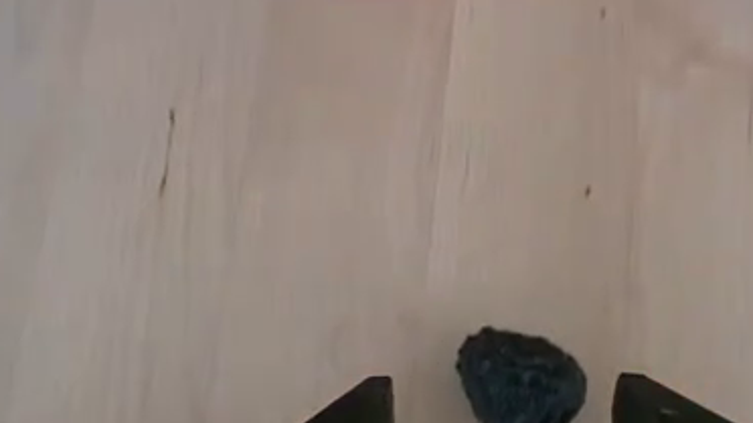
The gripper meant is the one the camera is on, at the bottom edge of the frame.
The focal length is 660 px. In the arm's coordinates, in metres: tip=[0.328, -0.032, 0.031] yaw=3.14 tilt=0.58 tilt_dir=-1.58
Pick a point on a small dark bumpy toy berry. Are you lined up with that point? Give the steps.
Small dark bumpy toy berry: pixel (521, 389)
Going straight down, the gripper lands at: (480, 419)
Gap right in the picture ≈ 0.008 m
Gap up in the picture ≈ 0.005 m
Picture right, in the arm's axes = (cos(yaw), sin(yaw)) = (cos(3.14), sin(3.14)) = (-1.000, 0.002)
Picture up, in the arm's axes = (-sin(yaw), cos(yaw)) = (-0.002, -1.000)
Move = gap right * picture right + gap up * picture up = 0.008 * (-1.000, 0.002) + 0.005 * (-0.002, -1.000) = (-0.008, -0.005) m
Target = tip + move = (0.328, -0.032) + (-0.008, -0.005) = (0.320, -0.037) m
Length of the move = sqrt((-0.008)^2 + (-0.005)^2) = 0.009 m
Lined up (within 0.02 m)? 0.009 < 0.02, so yes
